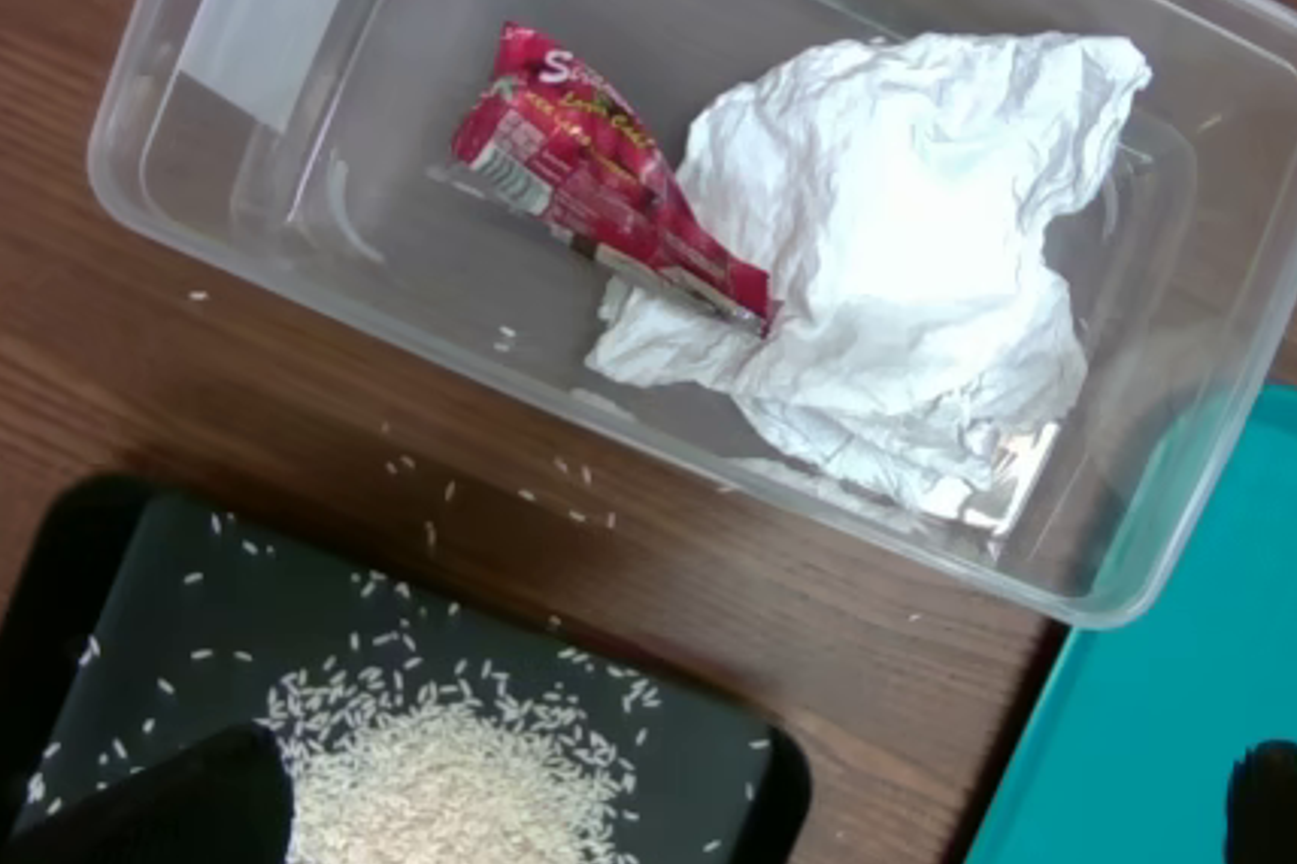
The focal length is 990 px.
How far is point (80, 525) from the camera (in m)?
0.33
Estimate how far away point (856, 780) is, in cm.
38.0
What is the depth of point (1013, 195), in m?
0.34
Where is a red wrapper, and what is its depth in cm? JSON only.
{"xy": [556, 144], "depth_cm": 34.5}
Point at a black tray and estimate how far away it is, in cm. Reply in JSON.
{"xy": [131, 535], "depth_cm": 35.4}
